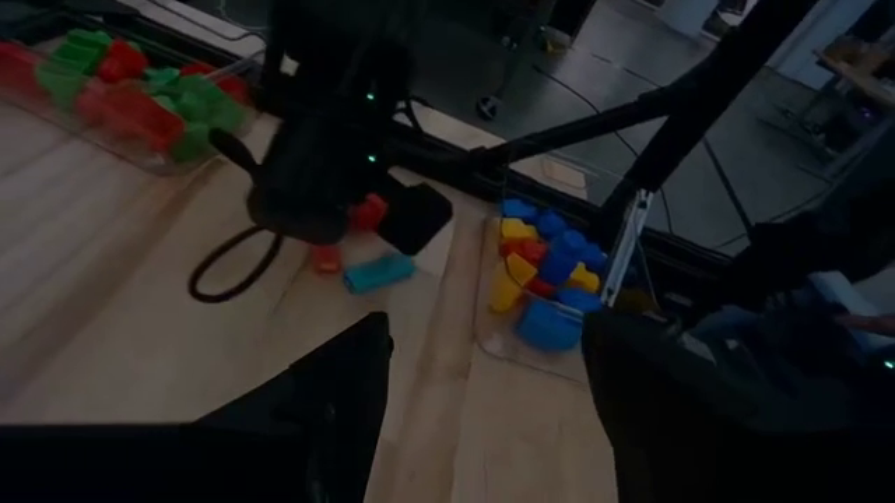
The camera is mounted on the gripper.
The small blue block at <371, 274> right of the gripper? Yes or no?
No
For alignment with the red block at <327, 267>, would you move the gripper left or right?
Left
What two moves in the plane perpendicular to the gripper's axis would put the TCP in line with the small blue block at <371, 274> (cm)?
Left: 8.9 cm / down: 11.4 cm
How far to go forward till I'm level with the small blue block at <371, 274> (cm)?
31.4 cm
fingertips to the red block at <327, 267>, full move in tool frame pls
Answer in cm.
Left: 13.0 cm / down: 10.5 cm / forward: 31.1 cm
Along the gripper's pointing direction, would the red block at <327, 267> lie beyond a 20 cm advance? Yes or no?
Yes
